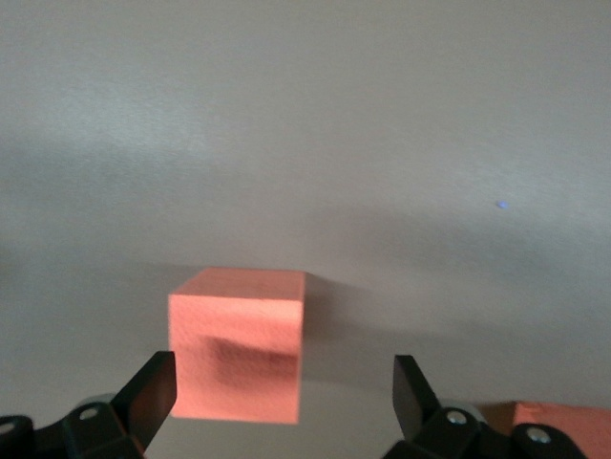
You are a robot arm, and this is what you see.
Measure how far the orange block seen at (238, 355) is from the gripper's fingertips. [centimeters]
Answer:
Around 2.3 cm.
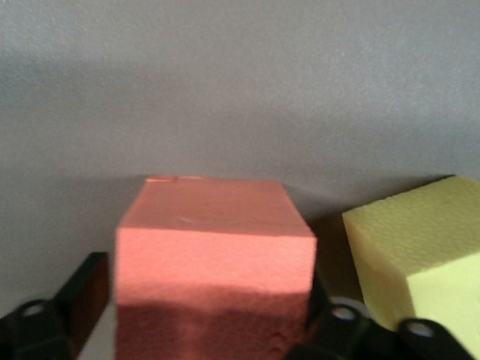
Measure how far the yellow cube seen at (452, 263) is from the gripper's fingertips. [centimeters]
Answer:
Around 9.8 cm.
